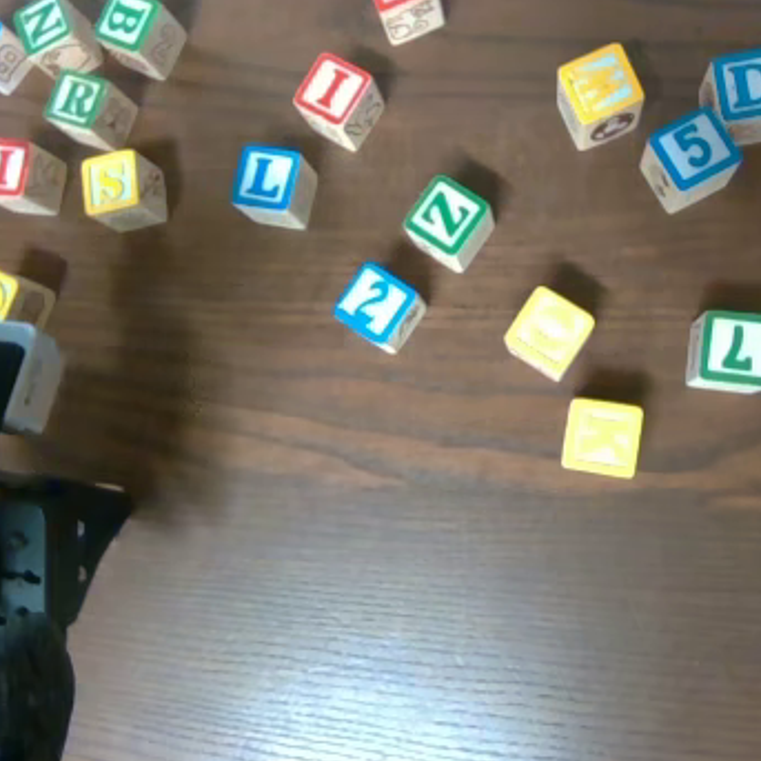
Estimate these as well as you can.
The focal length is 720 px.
Prompt: How far is the fingertip position from the yellow cube at (600, 442)?
Response: 228 mm

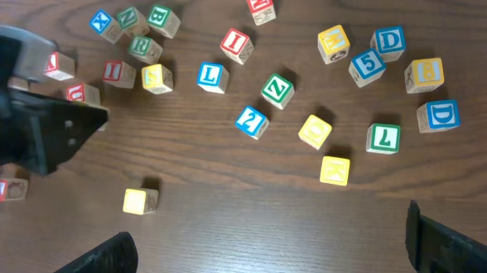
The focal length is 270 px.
Prompt: How far is the fingertip position from the blue-framed cube at (253, 122)?
Response: 245 mm

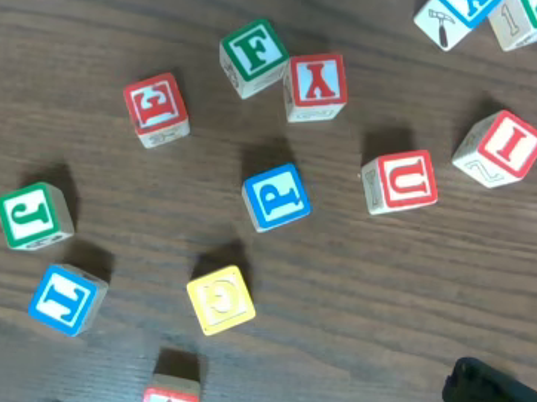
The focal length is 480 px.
Prompt: How far is the fingertip position from the red-framed cube at (152, 95)?
Response: 205 mm

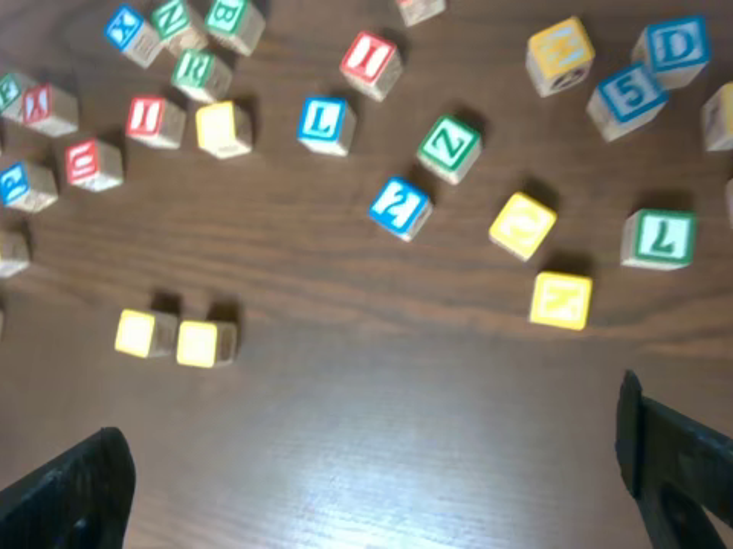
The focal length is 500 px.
Prompt: How far is the fingertip position from the yellow cube at (562, 292)?
Response: 236 mm

